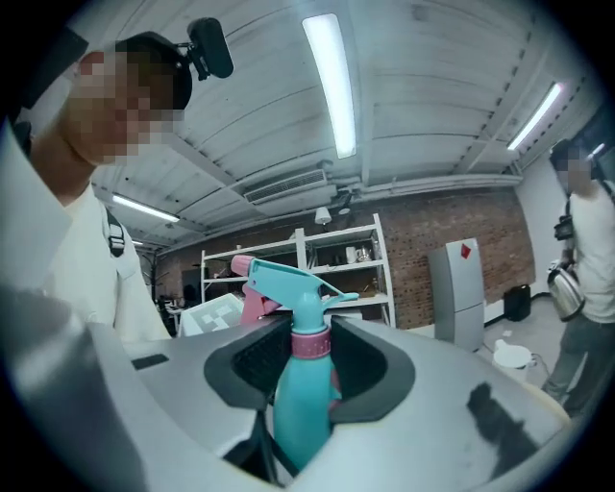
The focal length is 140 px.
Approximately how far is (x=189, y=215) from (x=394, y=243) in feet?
14.153

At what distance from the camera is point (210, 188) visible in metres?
2.130

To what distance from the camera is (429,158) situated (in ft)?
5.947

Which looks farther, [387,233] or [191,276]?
[191,276]

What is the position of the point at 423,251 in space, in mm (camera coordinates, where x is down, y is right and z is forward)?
(85, 1856, 2052)

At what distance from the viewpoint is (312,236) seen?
6.216ft

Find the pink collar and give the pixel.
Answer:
(311, 342)

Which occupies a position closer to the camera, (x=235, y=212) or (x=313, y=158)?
(x=313, y=158)

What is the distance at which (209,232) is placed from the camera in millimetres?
3424

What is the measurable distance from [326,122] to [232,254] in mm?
2333

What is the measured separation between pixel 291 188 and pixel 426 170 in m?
2.534

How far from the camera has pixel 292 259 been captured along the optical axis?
8.515ft

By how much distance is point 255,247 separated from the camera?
6.994 feet

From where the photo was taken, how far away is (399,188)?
6.751 ft

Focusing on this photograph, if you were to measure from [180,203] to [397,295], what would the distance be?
4351mm

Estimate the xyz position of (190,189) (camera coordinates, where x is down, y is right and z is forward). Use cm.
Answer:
(-98.3, -209.4, 200.4)

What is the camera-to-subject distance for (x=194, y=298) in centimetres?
274.2

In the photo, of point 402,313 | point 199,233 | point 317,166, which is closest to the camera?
point 317,166
